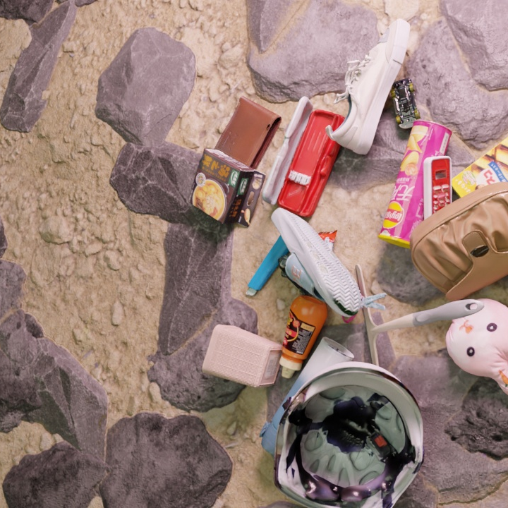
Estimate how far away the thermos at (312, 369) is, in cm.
111.9
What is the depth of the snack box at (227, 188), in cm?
123.9
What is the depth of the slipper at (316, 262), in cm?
110.8
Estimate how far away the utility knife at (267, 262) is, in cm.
121.0
